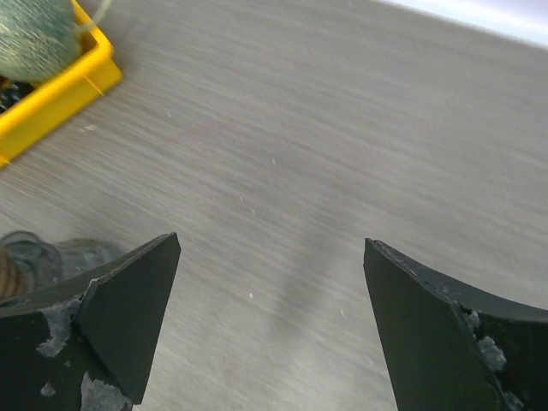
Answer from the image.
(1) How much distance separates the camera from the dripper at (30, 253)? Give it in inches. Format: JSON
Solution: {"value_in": 10.9}
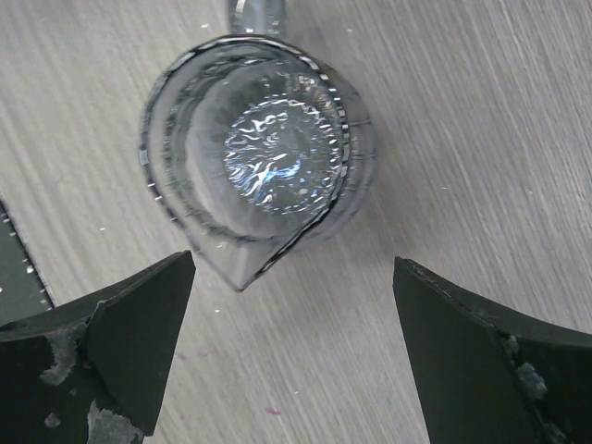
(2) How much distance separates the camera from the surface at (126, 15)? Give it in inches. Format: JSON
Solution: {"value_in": 8.5}
